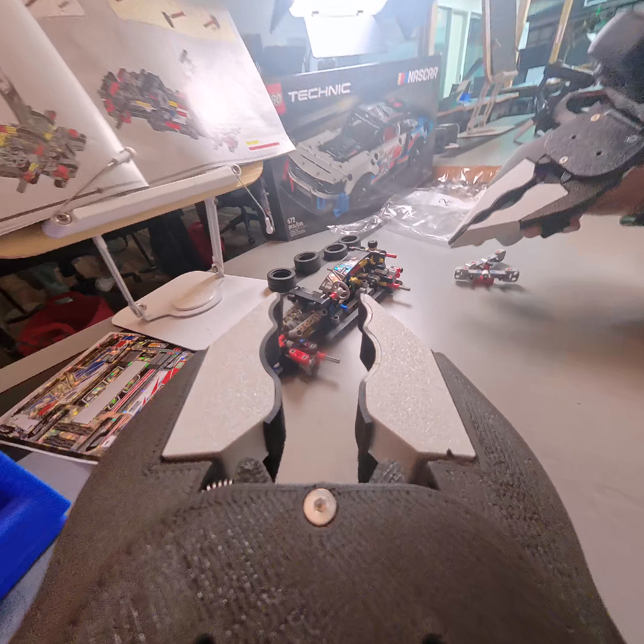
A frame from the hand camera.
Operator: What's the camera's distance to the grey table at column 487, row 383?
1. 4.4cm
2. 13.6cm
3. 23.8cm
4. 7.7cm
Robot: 3. 23.8cm
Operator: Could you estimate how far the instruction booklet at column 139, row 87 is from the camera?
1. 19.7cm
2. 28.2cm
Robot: 2. 28.2cm
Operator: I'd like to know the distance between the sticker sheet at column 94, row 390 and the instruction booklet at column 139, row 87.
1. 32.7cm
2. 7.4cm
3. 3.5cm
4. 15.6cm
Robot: 1. 32.7cm
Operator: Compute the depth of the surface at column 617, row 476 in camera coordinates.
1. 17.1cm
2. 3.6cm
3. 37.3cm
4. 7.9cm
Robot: 1. 17.1cm
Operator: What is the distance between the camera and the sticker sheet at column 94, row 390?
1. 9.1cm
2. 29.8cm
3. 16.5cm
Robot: 2. 29.8cm
